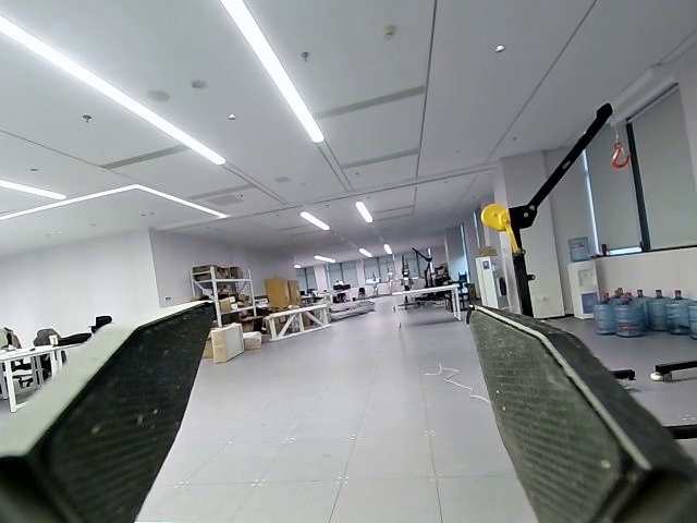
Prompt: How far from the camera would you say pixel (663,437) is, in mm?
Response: ~46 millimetres

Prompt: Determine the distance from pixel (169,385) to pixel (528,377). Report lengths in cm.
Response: ~7.8 centimetres

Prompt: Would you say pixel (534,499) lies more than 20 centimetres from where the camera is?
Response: no

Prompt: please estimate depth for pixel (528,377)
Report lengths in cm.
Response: ~6.8 centimetres

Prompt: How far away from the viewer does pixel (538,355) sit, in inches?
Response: ~2.5 inches

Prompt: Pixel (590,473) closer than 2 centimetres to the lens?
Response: no

